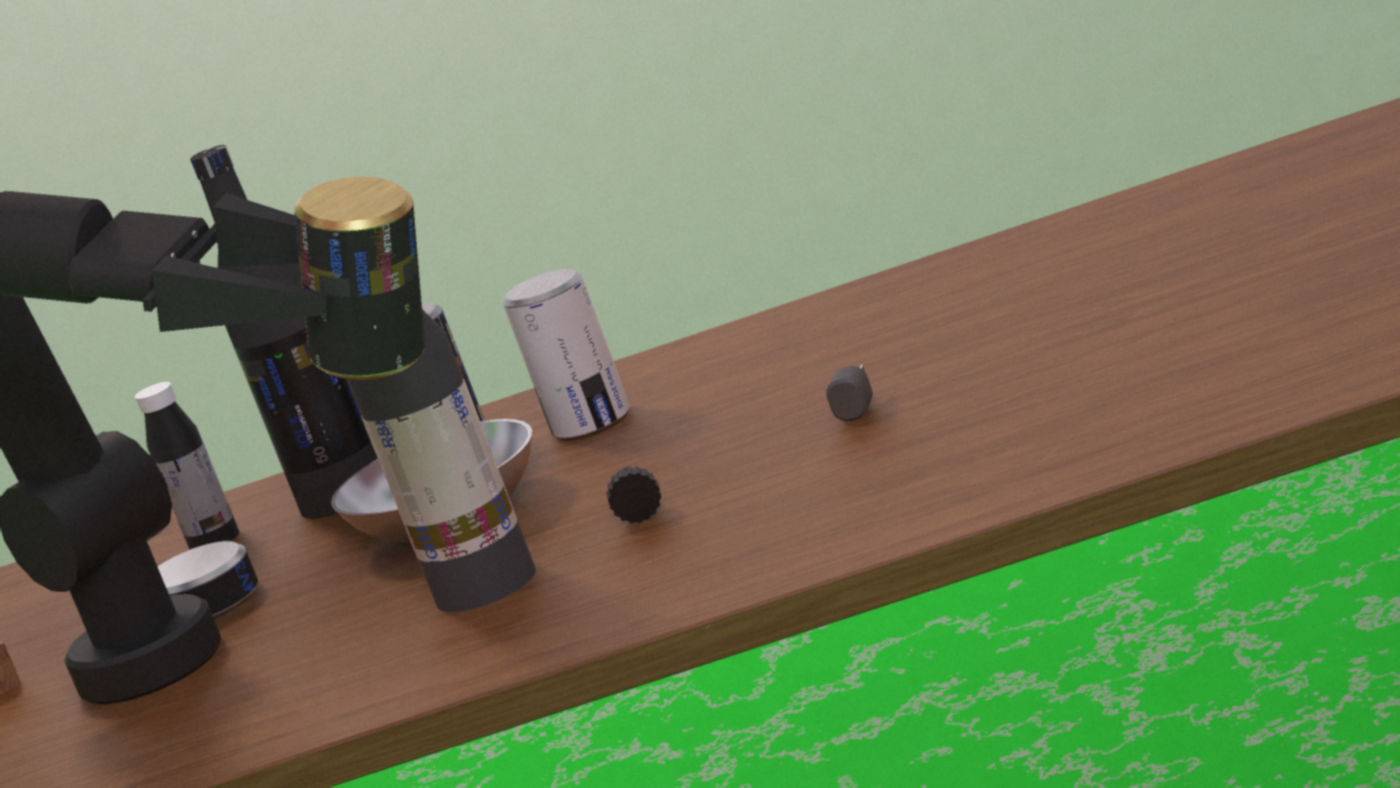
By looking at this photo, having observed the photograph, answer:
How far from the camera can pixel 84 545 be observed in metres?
2.53

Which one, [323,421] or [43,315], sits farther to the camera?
[43,315]

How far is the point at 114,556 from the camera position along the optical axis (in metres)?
2.56

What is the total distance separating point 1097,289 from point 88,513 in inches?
30.46

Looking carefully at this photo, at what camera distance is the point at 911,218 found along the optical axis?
15.842ft

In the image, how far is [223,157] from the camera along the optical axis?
275.6 cm

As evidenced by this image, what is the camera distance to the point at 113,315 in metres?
5.06

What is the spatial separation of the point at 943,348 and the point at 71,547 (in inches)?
26.31

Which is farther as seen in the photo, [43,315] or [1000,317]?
[43,315]

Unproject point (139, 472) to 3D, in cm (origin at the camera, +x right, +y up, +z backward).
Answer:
(-40.4, -5.7, -256.3)

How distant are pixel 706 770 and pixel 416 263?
1891 millimetres

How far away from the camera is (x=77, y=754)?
2.50 m

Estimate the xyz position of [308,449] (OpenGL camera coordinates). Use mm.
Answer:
(-308, -44, -2800)

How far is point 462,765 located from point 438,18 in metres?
1.09

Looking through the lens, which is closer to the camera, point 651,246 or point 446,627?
point 446,627

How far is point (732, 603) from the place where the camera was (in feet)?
7.68

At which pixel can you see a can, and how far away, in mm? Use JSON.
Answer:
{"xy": [361, 276], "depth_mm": 2200}

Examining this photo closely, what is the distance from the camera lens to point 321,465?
280.4cm
